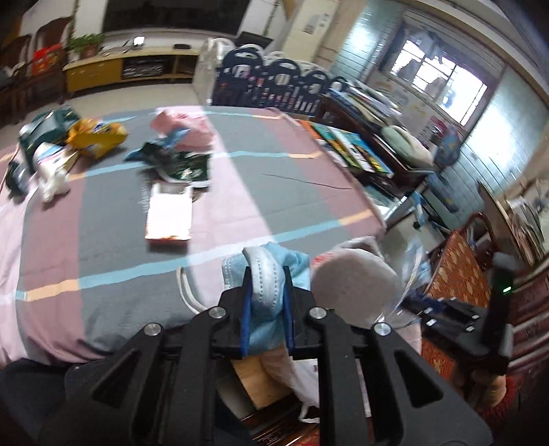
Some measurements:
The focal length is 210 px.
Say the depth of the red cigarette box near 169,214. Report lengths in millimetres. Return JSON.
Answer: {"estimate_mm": 243}
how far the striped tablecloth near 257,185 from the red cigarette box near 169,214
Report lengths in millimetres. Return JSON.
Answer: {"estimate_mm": 182}
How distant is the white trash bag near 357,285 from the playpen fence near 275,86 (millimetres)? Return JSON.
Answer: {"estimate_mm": 1679}
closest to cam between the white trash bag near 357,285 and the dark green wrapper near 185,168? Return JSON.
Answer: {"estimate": "dark green wrapper"}
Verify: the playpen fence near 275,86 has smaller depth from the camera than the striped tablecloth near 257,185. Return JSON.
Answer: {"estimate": false}
